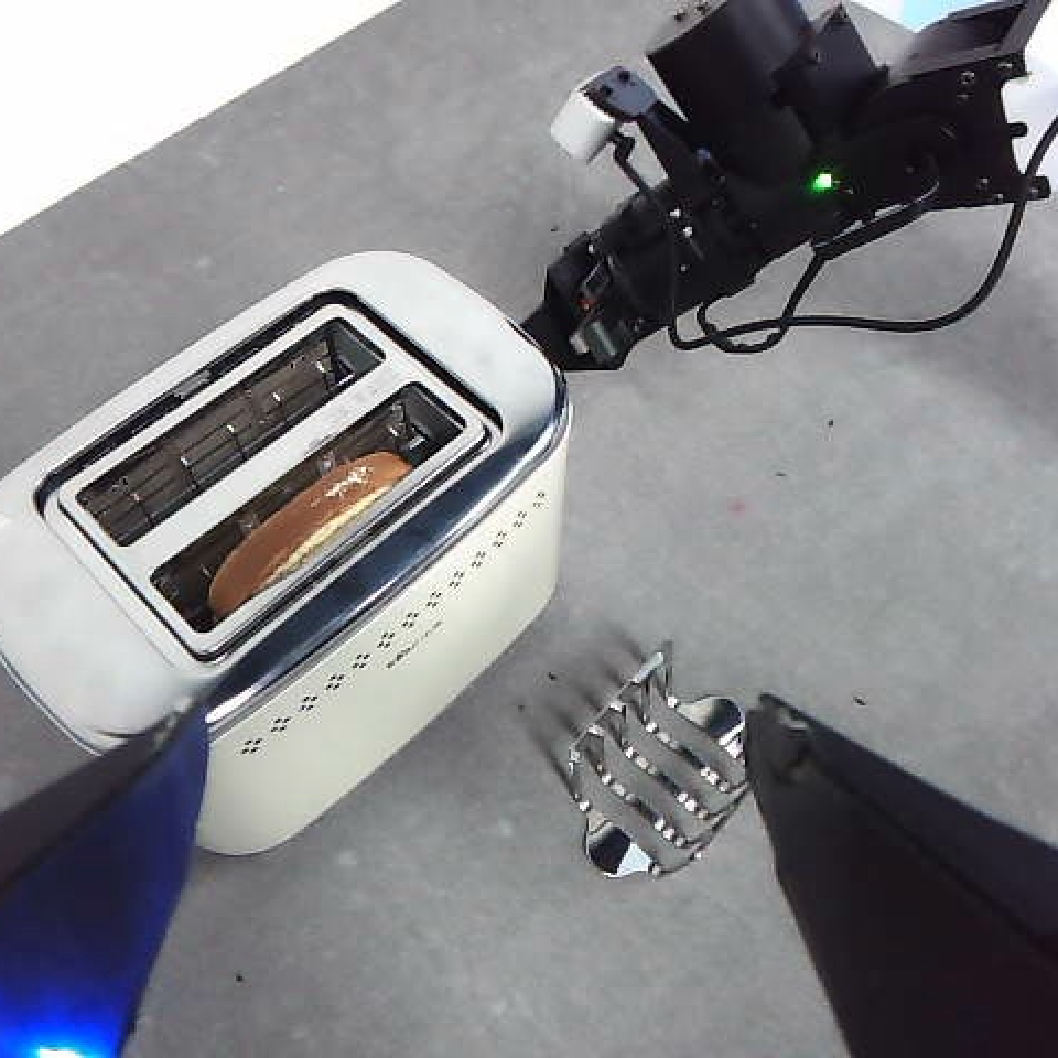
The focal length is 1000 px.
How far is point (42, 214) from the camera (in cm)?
74.9
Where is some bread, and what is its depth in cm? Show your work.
Pixel: (322, 508)
Opposite edges: (210, 603), (391, 452)
Size in pixels = √((391 − 210)² + (603 − 452)²) = 236 px
True size ≈ 10.2 cm
Distance from the camera = focal length × true size / size in pixels = 1000 × 10.2 / 236 = 43.2 cm
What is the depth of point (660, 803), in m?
0.517
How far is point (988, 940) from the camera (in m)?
0.082
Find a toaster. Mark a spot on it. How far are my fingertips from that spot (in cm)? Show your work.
Where the fingertips would meet: pixel (478, 732), depth ≈ 13.3 cm
Toaster: pixel (98, 552), depth ≈ 39.4 cm
Forward = object depth − fingertip depth = 39.4 − 13.3 = 26.1 cm
Right of the fingertips ≈ -15.0 cm
Down from the fingertips ≈ -1.8 cm
Straight-line distance = √(forward² + right² + down²) = √(26.1² + (-15.0)² + (-1.8)²) = 30.2 cm
